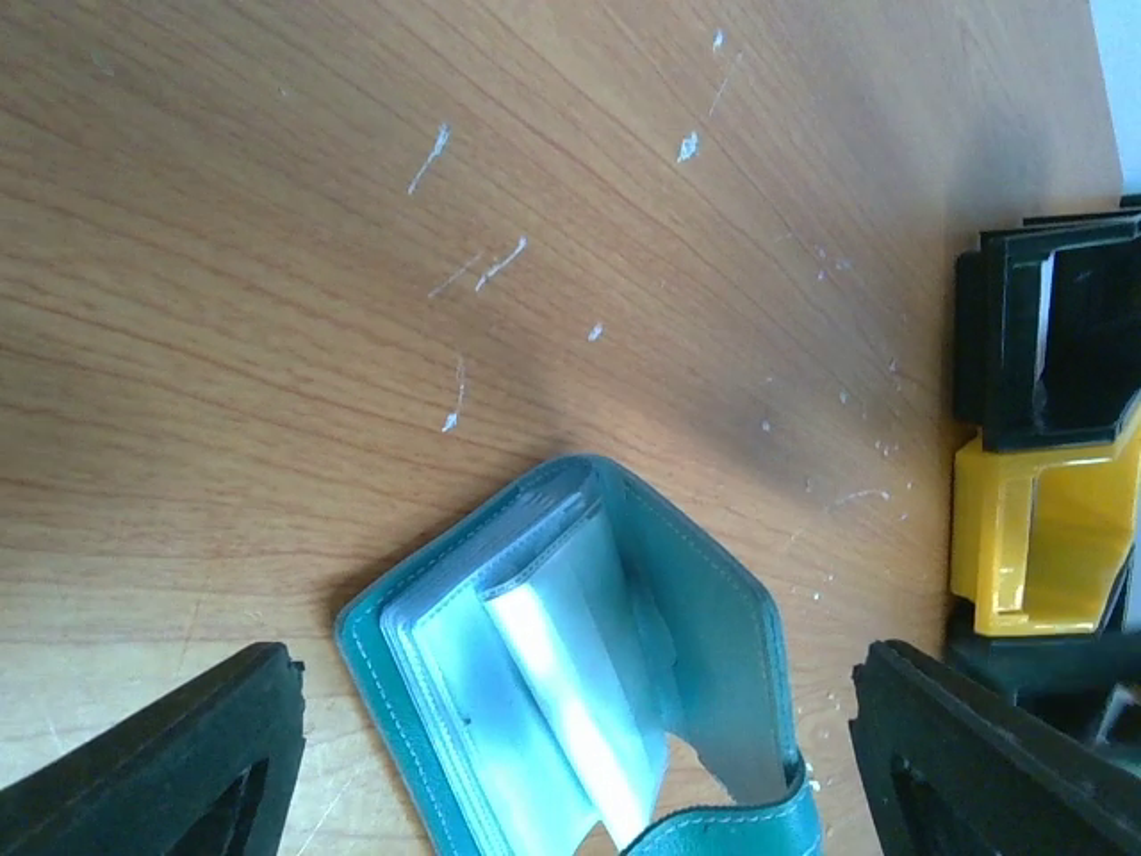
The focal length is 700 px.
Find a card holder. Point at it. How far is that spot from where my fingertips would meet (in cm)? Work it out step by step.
Where the fingertips would meet: pixel (574, 685), depth ≈ 9.5 cm
Card holder: pixel (660, 632), depth ≈ 18.2 cm
Forward = object depth - fingertip depth = 18.2 - 9.5 = 8.7 cm
Right of the fingertips ≈ 2.4 cm
Down from the fingertips ≈ 1.8 cm
Distance = √(forward² + right² + down²) = √(8.7² + 2.4² + 1.8²) = 9.2 cm
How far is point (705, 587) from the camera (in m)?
0.153
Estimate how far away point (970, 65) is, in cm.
38.3
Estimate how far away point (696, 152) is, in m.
0.221
